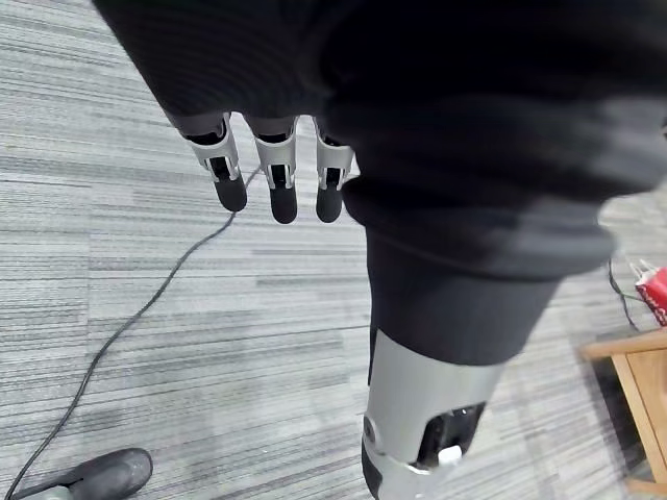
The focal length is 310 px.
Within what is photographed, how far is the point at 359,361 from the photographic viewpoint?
27.13 inches

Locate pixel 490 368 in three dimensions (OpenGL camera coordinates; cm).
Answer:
(3.0, -2.2, -6.4)

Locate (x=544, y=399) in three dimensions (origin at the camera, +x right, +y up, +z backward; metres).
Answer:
(0.554, -0.384, -0.864)

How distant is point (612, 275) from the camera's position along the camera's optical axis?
4.098 ft

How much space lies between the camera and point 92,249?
586mm

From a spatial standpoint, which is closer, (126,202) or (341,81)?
(341,81)

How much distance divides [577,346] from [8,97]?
1.581 m

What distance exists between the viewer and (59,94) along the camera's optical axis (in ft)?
2.138

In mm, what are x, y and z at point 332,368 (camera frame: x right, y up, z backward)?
(-20, -229, -662)

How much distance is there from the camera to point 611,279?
123.9cm

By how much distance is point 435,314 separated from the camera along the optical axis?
0.060 meters

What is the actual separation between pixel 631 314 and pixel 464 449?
1.568 m

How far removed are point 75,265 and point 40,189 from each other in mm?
164

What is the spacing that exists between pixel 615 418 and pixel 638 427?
70 mm

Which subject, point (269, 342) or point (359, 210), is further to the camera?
point (269, 342)

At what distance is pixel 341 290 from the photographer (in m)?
0.731

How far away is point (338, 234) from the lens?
77.9cm

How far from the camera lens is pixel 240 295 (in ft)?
2.096

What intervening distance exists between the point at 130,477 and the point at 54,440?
13.0 centimetres

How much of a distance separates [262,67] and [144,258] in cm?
66.2

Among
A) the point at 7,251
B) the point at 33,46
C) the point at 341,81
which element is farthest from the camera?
the point at 33,46

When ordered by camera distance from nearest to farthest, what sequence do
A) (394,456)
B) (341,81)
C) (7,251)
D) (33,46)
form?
(341,81) → (394,456) → (7,251) → (33,46)

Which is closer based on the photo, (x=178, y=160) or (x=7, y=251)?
(x=7, y=251)
